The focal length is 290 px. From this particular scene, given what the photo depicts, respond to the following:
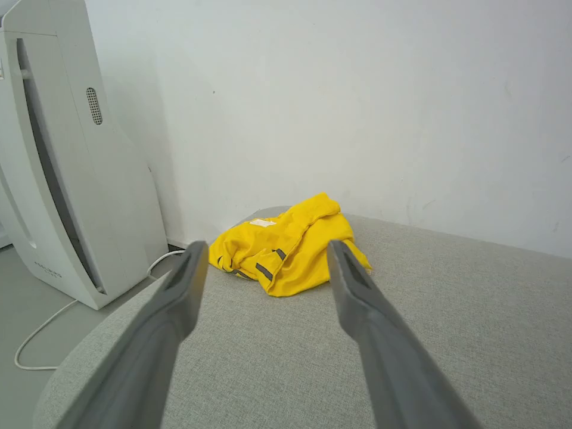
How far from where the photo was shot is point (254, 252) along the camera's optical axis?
387 millimetres

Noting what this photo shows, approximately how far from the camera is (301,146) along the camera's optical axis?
2.484 feet

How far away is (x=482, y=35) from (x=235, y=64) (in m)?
0.536

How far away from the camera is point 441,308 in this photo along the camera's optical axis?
0.312 meters

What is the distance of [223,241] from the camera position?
397 millimetres

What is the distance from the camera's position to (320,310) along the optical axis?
318 millimetres

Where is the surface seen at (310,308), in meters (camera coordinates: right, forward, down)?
(0.027, 0.321, 0.105)

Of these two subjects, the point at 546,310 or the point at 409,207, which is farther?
the point at 409,207

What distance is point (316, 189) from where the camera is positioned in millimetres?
777

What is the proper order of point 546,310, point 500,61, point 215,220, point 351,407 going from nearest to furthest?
point 351,407
point 546,310
point 500,61
point 215,220

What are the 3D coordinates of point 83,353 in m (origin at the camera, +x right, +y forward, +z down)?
(-0.230, 0.312, 0.157)

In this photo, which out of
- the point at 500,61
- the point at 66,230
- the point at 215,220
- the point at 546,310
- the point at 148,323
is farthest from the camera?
the point at 215,220

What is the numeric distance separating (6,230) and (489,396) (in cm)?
131.4

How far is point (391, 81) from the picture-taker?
0.609 metres

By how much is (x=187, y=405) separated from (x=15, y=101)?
72.9cm

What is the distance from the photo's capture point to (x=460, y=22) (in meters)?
0.523

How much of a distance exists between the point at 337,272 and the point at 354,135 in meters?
0.640

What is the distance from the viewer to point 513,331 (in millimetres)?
280

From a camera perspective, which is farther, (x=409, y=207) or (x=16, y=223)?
(x=16, y=223)

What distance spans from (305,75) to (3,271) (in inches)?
53.82

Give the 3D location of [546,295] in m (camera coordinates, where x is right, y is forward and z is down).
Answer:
(0.301, 0.328, 0.094)

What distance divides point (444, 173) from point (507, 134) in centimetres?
12.5

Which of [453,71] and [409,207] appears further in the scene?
[409,207]
